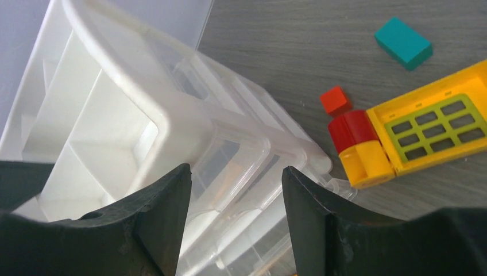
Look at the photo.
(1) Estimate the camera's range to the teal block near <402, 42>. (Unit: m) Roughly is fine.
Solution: 0.24 meters
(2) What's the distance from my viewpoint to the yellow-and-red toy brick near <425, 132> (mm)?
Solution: 238 millimeters
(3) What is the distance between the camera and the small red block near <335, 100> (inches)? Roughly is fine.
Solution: 11 inches
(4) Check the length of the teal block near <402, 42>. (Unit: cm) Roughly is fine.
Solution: 6 centimeters
